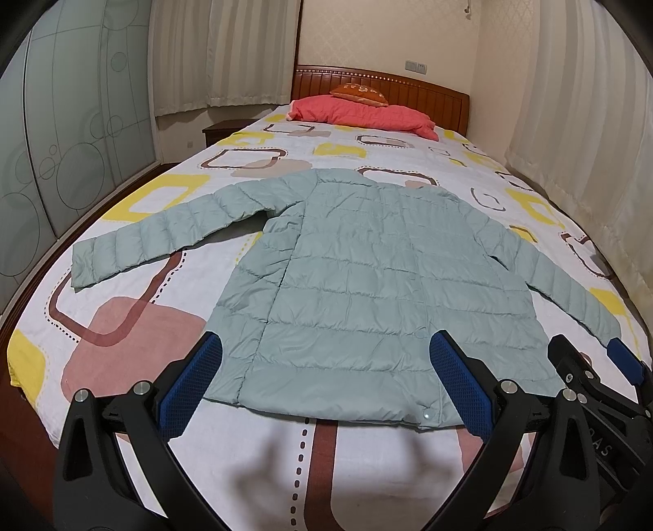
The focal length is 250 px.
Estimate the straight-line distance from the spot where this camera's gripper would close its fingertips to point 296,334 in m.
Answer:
0.12

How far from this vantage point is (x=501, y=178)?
33.91 inches

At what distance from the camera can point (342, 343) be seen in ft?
0.77

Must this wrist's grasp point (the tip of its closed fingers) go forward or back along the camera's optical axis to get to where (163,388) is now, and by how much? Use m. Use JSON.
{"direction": "back", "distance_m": 0.068}

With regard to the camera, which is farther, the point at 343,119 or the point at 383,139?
the point at 343,119

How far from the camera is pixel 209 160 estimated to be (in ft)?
2.20

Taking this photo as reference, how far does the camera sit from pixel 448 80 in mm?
1387

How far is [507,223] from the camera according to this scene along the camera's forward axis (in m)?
0.53

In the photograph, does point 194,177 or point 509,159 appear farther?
point 509,159

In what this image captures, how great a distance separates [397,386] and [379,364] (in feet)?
0.09

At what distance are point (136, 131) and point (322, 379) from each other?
8.209 ft

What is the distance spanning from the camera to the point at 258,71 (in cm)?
142.4

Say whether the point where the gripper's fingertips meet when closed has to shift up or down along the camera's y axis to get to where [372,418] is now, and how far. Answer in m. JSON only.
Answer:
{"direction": "down", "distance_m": 0.089}

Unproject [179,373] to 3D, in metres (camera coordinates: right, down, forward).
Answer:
(-0.052, 0.038, 0.071)

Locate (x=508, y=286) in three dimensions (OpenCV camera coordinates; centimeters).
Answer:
(28.1, 3.3, 31.6)

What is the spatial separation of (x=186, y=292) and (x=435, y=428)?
1.025 feet

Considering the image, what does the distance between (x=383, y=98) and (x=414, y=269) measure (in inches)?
56.03

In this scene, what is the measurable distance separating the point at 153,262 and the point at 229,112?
194.1 cm

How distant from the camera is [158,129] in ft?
5.75

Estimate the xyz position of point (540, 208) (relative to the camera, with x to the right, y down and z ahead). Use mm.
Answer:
(792, -211, 666)

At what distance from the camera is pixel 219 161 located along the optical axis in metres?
0.67

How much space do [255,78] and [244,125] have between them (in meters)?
0.43

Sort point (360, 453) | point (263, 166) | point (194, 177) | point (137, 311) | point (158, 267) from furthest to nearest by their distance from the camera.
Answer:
1. point (263, 166)
2. point (194, 177)
3. point (158, 267)
4. point (137, 311)
5. point (360, 453)

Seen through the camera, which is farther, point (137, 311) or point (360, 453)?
point (137, 311)

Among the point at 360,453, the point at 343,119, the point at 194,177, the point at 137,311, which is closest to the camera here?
the point at 360,453

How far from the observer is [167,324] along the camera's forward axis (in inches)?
9.38

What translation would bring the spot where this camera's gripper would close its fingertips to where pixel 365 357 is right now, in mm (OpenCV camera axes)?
(35, 51, 92)
